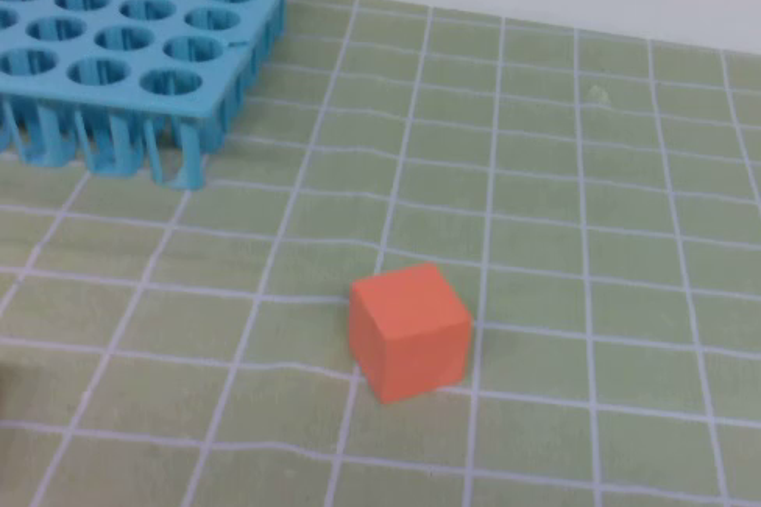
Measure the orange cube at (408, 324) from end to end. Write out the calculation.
Actual span ≈ 4.9 cm
Edge pixels: (393, 270), (427, 391)
Span in pixels = √((427 - 393)² + (391 - 270)²) = 126 px
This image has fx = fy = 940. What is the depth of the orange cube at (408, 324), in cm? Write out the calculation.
Distance from the camera = focal length · actual span / span in pixels = 940 · 4.9 / 126 = 36.6 cm
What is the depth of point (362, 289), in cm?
35.8
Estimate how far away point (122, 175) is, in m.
0.452
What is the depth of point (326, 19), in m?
0.593
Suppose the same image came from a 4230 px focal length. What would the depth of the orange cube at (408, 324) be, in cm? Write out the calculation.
Distance from the camera = focal length · actual span / span in pixels = 4230 · 4.9 / 126 = 164.5 cm
